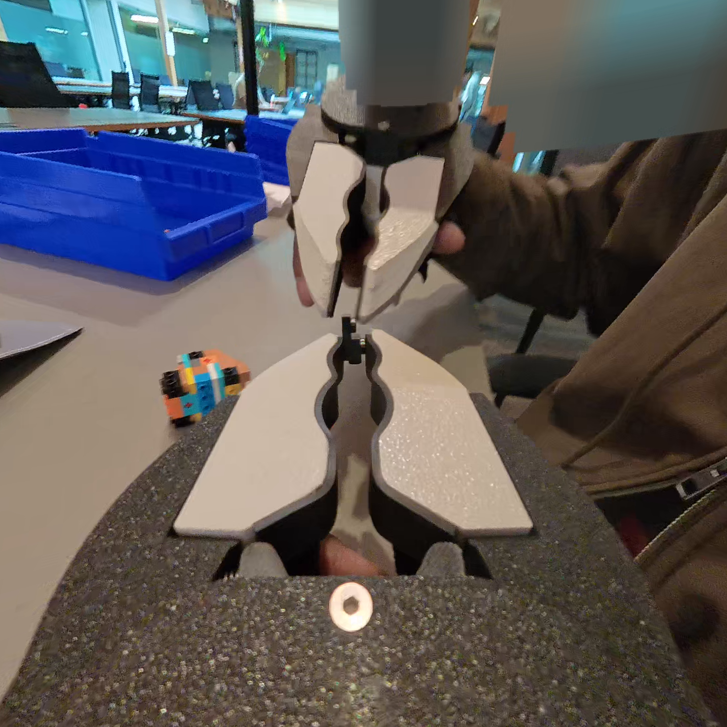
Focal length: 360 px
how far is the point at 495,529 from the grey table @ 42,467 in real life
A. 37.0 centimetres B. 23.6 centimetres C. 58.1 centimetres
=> B
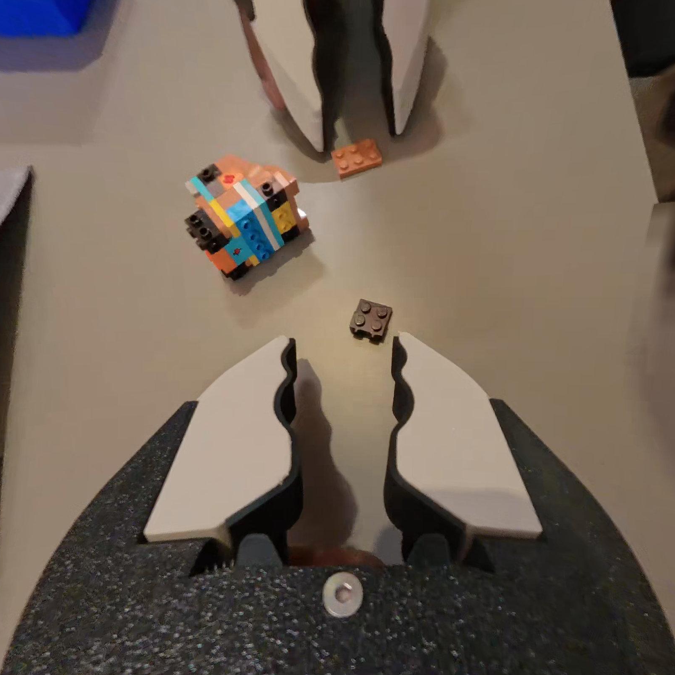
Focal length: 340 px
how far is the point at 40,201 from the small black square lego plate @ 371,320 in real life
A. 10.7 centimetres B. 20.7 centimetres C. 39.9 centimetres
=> B
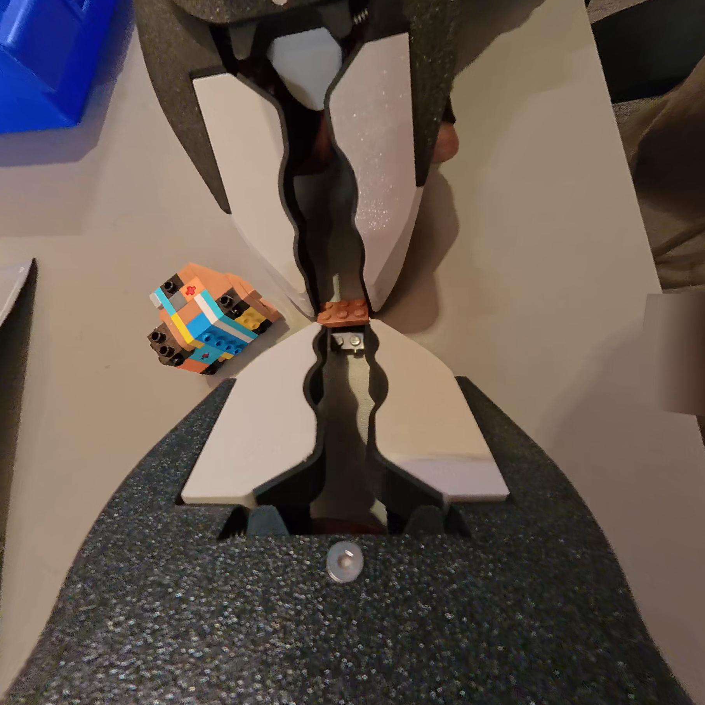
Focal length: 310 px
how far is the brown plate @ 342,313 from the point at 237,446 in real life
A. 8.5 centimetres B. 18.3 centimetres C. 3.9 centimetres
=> A
